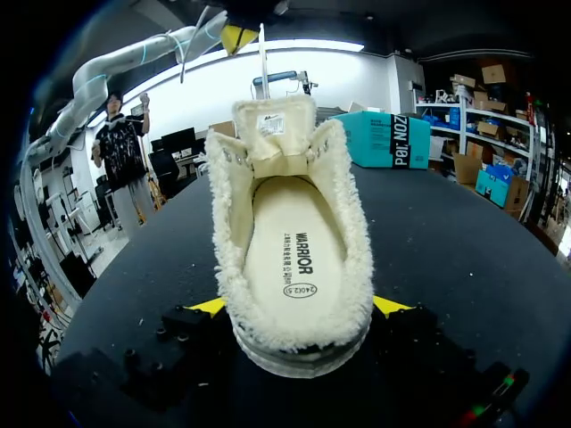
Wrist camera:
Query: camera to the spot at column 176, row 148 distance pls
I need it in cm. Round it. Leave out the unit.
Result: 214
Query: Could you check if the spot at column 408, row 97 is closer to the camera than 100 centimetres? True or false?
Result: False.
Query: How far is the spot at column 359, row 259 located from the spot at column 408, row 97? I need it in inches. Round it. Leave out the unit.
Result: 167
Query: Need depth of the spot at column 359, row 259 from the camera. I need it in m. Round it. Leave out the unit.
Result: 0.08
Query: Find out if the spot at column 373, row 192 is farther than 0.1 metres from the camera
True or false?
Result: True.
